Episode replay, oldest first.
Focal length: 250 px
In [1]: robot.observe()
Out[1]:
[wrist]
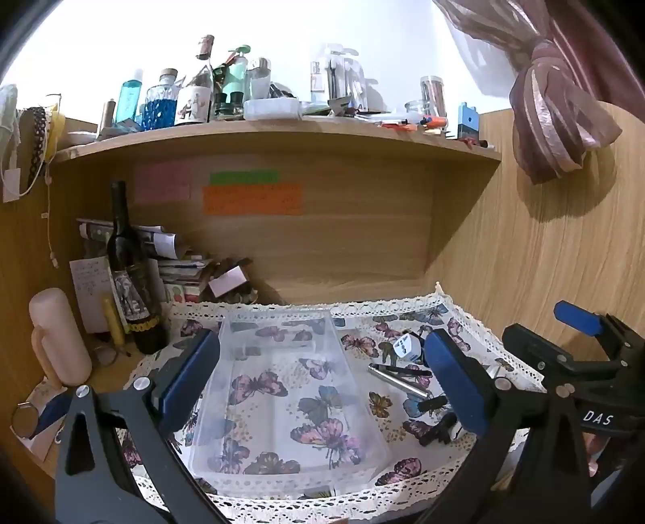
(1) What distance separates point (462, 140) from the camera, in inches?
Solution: In camera coordinates, point (462, 140) has a depth of 12.1 inches.
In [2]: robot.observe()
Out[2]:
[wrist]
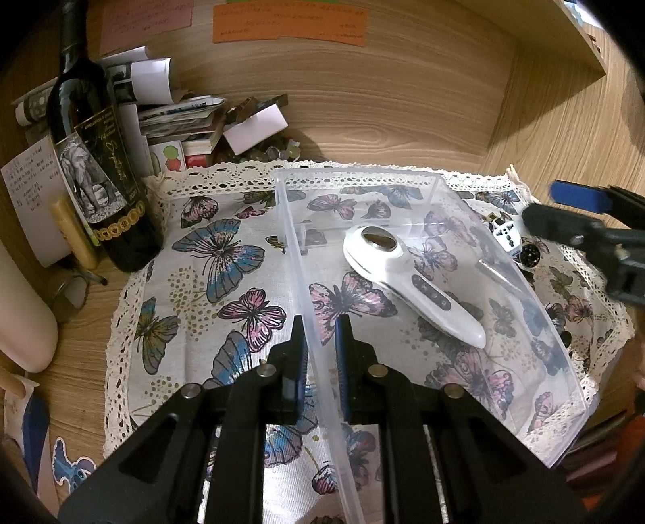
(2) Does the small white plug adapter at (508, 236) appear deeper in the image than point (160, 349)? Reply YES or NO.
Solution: YES
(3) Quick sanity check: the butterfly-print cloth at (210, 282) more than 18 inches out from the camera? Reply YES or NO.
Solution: NO
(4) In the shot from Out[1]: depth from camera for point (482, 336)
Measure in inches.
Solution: The estimated depth of point (482, 336) from the camera is 15.1 inches.
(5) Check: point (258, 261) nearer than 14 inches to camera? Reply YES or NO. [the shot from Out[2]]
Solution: YES
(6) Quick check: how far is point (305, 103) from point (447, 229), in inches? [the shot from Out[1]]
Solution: Going straight from point (305, 103) to point (447, 229) covers 15.8 inches.
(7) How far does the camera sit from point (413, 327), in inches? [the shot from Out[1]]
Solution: The estimated depth of point (413, 327) from the camera is 18.1 inches.
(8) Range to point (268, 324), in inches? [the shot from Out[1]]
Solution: The distance between the camera and point (268, 324) comes out to 17.2 inches.
